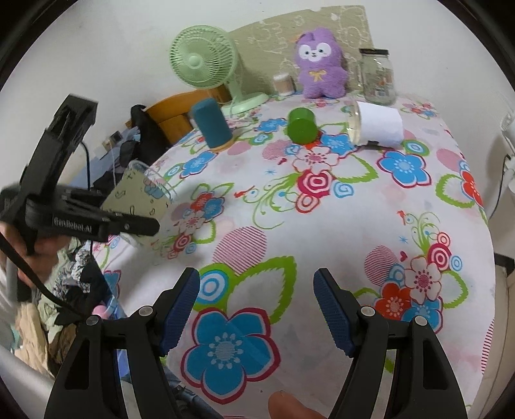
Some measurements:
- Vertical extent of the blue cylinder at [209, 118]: 10.2 cm
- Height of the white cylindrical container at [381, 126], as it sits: 6.5 cm
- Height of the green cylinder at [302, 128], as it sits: 4.8 cm
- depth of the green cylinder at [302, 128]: 28.2 cm
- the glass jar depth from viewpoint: 28.7 cm
